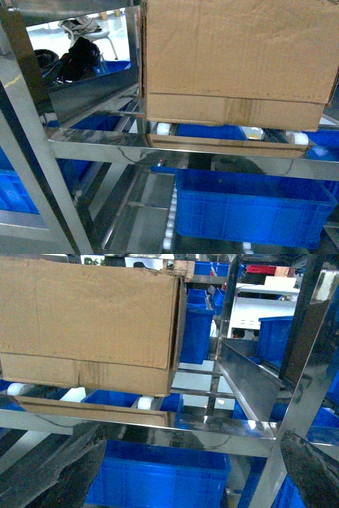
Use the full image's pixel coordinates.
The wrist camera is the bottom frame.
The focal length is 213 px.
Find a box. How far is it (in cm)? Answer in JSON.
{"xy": [90, 317], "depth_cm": 32.9}
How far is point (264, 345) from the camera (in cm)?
88.1
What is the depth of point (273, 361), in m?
0.816
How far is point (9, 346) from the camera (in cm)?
35.5
